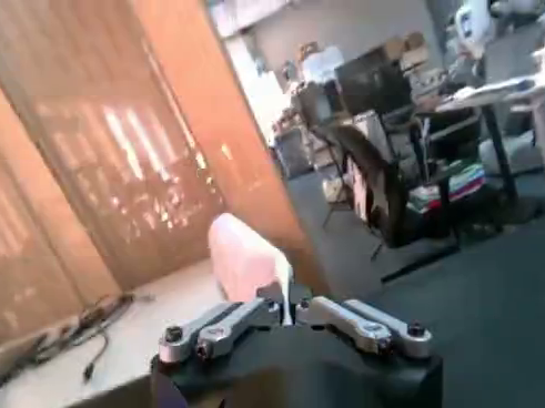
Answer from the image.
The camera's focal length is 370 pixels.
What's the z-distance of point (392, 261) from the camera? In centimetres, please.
238.4 centimetres

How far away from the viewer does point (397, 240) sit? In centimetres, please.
176.9 centimetres

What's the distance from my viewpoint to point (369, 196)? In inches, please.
80.3 inches

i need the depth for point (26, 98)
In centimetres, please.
128.5 centimetres

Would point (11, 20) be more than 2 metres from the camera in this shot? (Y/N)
N

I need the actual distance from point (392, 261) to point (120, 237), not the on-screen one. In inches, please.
66.9 inches

